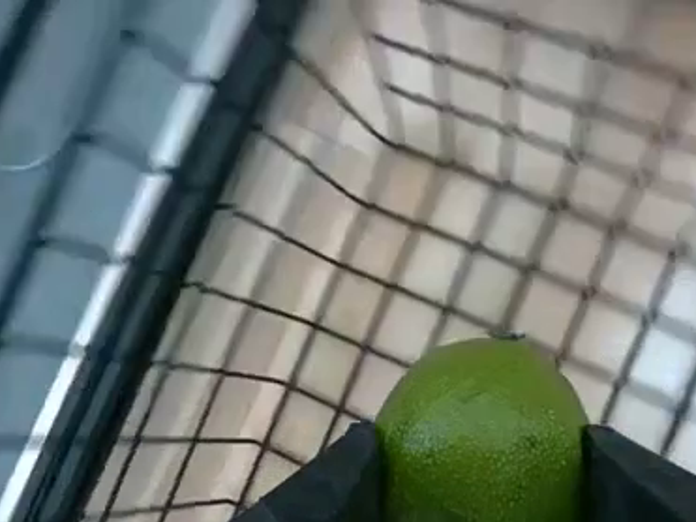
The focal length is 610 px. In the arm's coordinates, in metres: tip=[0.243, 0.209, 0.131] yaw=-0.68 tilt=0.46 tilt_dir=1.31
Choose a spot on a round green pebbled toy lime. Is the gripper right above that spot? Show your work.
Round green pebbled toy lime: pixel (477, 479)
Spot straight below the gripper: (481, 449)
Error right in the image ~ 0.001 m
Error up in the image ~ -0.003 m
Image right, in the arm's axes = (cos(yaw), sin(yaw)) = (cos(-0.68), sin(-0.68)) = (0.778, -0.629)
Image up, in the arm's axes = (-sin(yaw), cos(yaw)) = (0.629, 0.778)
Move = error right * image right + error up * image up = 0.001 * (0.778, -0.629) + (-0.003) * (0.629, 0.778) = (-0.001, -0.003) m
Goal = tip + move = (0.243, 0.209) + (-0.001, -0.003) = (0.242, 0.206) m
Distance to move = sqrt((-0.001)**2 + (-0.003)**2) = 0.003 m
Lined up (within 0.02 m)? 0.003 < 0.02, so yes
